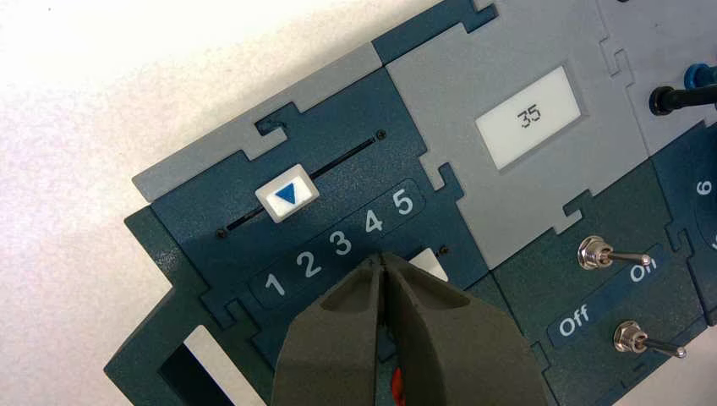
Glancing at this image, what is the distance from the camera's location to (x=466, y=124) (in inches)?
6.05

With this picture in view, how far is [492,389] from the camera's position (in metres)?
0.069

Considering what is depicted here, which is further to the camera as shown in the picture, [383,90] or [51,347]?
[51,347]

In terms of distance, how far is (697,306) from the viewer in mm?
199

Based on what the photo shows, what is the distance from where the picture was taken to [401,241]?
153 millimetres

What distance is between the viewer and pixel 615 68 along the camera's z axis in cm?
16.9

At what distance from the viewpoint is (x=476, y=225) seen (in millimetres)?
161

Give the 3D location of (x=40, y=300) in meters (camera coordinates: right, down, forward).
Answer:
(-0.176, 0.053, 0.201)

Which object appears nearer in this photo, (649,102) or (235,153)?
(235,153)

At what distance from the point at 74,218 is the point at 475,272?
213mm

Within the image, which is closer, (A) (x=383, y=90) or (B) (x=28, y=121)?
(A) (x=383, y=90)

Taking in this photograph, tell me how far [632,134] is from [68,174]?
11.42 inches

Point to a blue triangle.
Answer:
(286, 194)

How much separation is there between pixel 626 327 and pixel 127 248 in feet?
0.899

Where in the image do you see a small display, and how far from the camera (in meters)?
[530,117], 0.162 meters

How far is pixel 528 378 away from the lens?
0.227 ft

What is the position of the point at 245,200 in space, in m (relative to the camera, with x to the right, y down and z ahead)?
(-0.041, -0.002, 0.135)

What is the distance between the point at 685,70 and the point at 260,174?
0.208 m

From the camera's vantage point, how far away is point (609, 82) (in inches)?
6.65
